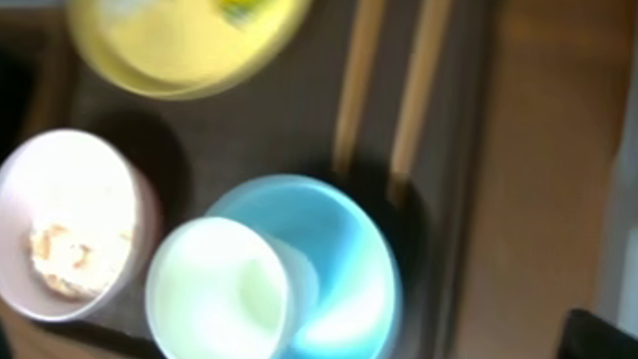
Point (262,59) or point (247,201), which one's closer?
A. point (262,59)
B. point (247,201)
B
How far apart, point to point, are point (247,201) and point (353,289)?
A. 8.0 cm
B. 5.1 cm
A
How much distance separates the camera from point (532,173)?
A. 19.3 cm
B. 10.9 cm
C. 6.2 cm
D. 34.1 cm
D
